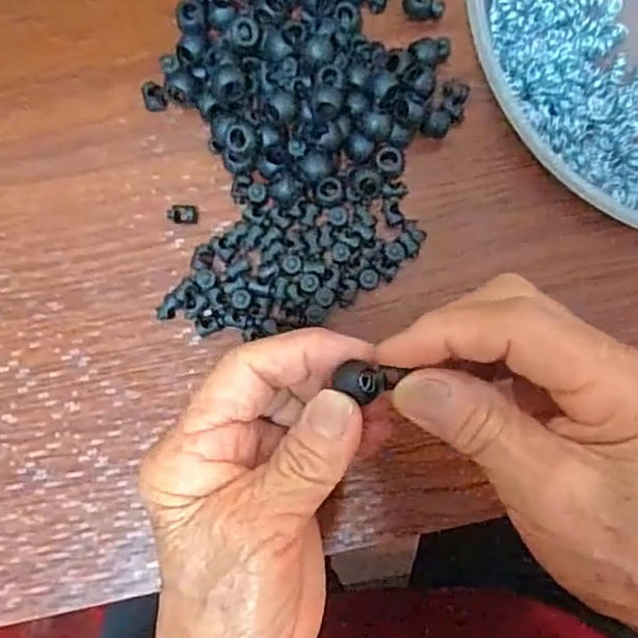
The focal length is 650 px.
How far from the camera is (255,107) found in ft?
1.001

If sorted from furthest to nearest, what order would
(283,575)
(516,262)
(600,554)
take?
(516,262), (283,575), (600,554)

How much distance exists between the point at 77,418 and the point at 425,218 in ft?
0.607

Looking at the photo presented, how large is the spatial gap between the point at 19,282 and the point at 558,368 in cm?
24.8

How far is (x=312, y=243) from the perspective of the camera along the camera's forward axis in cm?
30.2

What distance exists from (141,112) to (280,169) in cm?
7.4

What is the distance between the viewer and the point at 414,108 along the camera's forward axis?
0.291 meters

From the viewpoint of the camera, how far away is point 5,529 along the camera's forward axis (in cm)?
30.1

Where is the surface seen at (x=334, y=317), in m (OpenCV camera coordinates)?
(0.009, 0.000, 0.300)

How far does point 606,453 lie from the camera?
17.4 centimetres

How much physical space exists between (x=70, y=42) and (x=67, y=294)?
11.9cm

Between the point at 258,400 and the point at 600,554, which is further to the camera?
the point at 258,400

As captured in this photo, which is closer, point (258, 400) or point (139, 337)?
point (258, 400)

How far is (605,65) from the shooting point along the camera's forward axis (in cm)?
30.5

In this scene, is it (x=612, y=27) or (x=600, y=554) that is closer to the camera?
(x=600, y=554)

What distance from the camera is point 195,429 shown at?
0.682ft

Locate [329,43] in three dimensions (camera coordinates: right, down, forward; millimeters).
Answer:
(7, -123, 297)

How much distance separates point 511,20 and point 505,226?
0.320ft

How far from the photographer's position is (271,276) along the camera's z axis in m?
0.301

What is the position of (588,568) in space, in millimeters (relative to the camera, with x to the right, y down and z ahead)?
(80, 74, 179)

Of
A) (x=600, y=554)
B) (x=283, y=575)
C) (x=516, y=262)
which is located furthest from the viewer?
(x=516, y=262)

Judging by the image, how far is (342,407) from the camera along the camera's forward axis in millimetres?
208
